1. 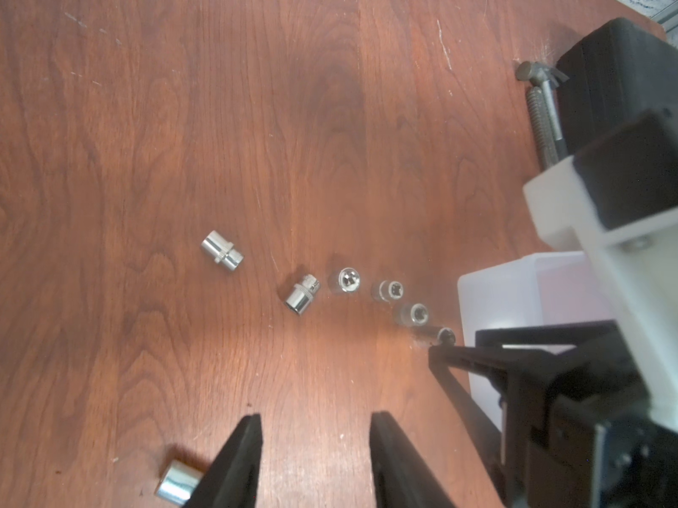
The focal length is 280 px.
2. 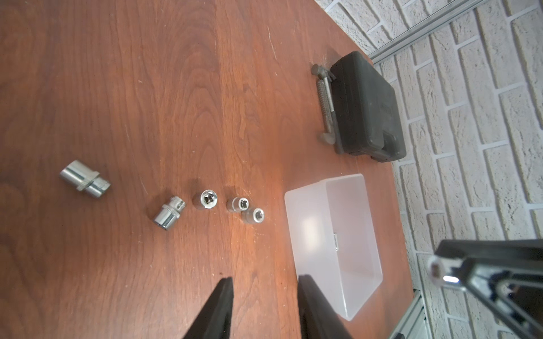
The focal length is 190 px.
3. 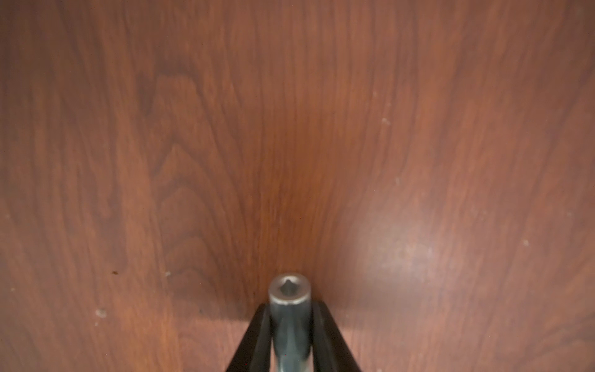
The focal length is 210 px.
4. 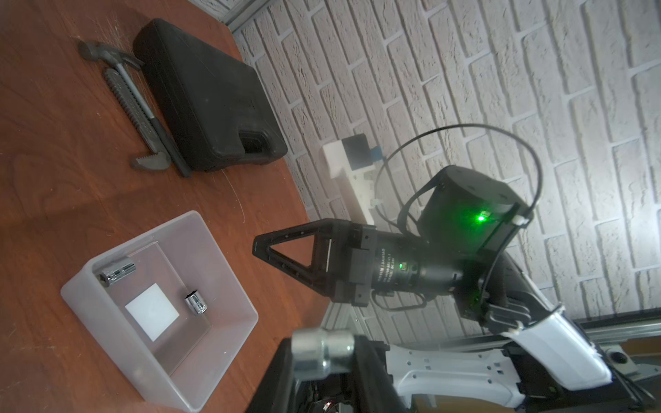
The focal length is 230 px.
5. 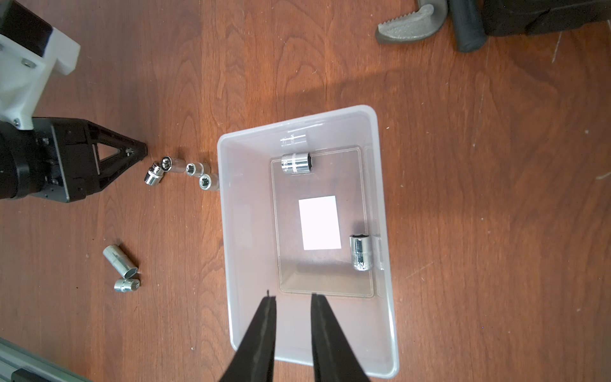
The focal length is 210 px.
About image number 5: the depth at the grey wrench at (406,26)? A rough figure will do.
171 mm

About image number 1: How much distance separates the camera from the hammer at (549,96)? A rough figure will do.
346 mm

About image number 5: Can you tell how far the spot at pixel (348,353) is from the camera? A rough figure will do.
63 mm

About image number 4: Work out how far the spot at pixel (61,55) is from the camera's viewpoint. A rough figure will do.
253 mm

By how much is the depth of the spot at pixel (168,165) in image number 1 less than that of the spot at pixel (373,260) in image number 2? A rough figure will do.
88 mm

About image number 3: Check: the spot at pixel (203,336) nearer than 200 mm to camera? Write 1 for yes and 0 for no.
1

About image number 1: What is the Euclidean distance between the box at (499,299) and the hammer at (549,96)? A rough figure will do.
262 mm

